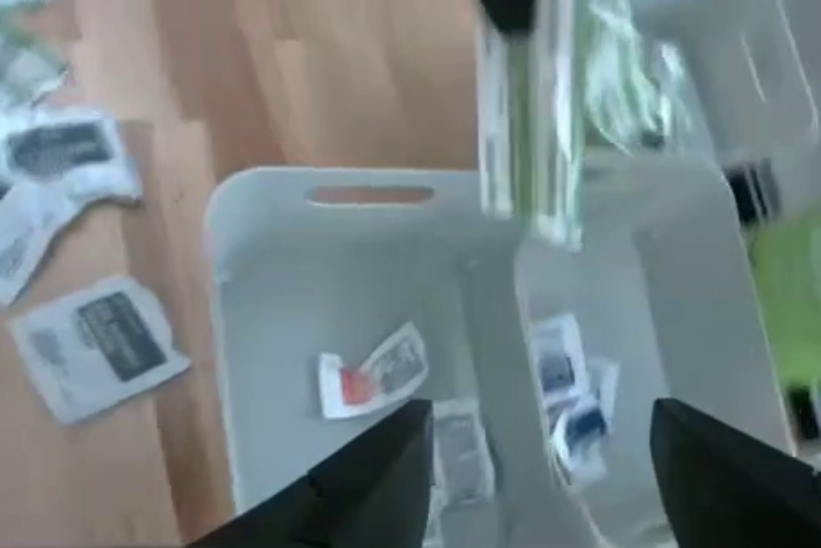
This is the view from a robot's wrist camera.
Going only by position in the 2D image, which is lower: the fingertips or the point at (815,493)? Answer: the point at (815,493)
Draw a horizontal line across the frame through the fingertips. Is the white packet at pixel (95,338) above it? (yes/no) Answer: yes
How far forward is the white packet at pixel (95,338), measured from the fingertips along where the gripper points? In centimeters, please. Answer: 13.0
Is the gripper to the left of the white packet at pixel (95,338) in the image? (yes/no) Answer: no
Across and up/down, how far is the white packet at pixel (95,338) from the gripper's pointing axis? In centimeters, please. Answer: 18.2 to the left, 3.7 down
